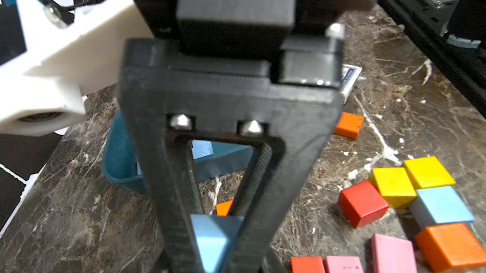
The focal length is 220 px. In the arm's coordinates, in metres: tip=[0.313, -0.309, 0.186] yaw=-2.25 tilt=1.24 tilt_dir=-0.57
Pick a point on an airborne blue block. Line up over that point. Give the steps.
Airborne blue block: at (212, 243)
Spot straight below the gripper: (213, 247)
Offset right in the image ≈ 0.007 m
Offset up in the image ≈ -0.006 m
Image right, in the arm's axes = (cos(yaw), sin(yaw)) = (cos(-2.25), sin(-2.25)) = (-0.628, -0.778)
Image up, in the arm's axes = (-sin(yaw), cos(yaw)) = (0.778, -0.628)
Move = offset right × image right + offset up × image up = 0.007 × (-0.628, -0.778) + (-0.006) × (0.778, -0.628) = (-0.009, -0.002) m
Target = tip + move = (0.313, -0.309) + (-0.009, -0.002) = (0.304, -0.311) m
Distance to move = √((-0.009)² + (-0.002)²) = 0.009 m
Lined up before moving (within 0.02 m)? 0.009 < 0.02, so yes
